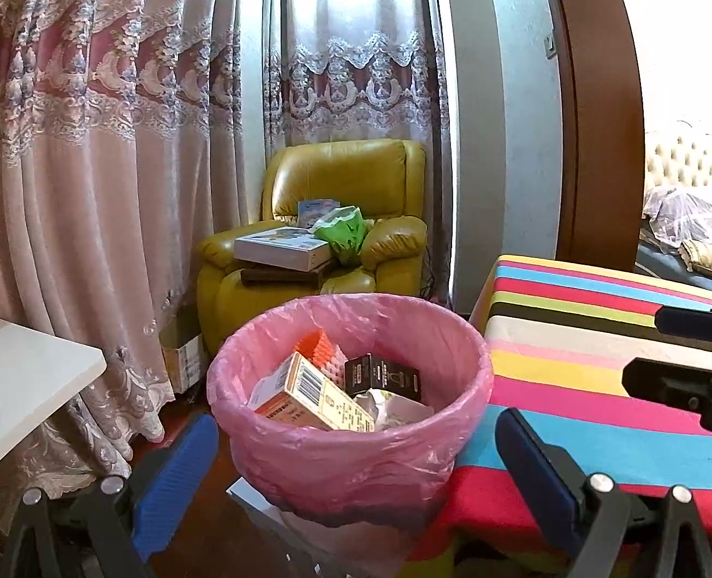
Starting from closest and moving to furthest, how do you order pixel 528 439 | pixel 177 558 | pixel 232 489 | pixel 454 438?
pixel 528 439
pixel 454 438
pixel 232 489
pixel 177 558

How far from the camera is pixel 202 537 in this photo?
2.270 feet

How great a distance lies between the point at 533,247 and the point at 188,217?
143.3 cm

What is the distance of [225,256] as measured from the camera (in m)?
1.224

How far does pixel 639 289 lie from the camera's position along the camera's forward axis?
0.462 metres

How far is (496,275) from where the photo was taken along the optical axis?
559mm

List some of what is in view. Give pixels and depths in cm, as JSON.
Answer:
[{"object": "green bag", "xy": [342, 231], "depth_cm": 131.4}, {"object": "yellow armchair", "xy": [342, 179], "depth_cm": 162.0}, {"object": "orange-and-white carton", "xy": [314, 397], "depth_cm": 24.4}, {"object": "pink liner", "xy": [352, 451], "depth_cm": 18.2}, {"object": "small black box", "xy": [384, 377], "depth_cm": 34.5}, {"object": "striped cloth", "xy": [603, 353], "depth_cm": 30.0}]

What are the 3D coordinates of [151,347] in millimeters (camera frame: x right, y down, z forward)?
(-750, 200, 1055)

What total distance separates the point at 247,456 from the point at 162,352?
1.170 m

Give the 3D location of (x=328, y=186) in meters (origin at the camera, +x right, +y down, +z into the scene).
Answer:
(-0.135, -0.516, 1.639)

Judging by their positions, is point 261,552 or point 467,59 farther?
point 467,59

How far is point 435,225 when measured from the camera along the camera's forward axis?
189.3 centimetres

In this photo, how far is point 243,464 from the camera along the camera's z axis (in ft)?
0.676

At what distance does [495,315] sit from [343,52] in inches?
76.15

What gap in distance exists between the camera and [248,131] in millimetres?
1642

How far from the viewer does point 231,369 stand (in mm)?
276

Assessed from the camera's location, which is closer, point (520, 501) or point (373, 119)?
point (520, 501)

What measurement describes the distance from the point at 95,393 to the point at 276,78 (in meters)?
1.884
